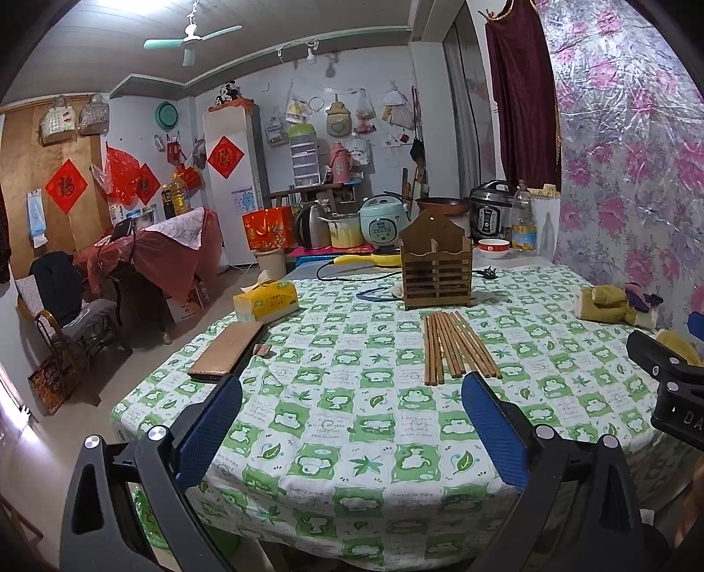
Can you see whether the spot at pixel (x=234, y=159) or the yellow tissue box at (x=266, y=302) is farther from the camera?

The spot at pixel (x=234, y=159)

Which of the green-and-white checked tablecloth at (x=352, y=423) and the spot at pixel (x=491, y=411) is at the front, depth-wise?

The spot at pixel (x=491, y=411)

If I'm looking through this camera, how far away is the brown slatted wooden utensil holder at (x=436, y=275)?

52.6 centimetres

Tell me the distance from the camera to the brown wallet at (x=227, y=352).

40.3 centimetres

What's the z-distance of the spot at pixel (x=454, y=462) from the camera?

20.5 centimetres

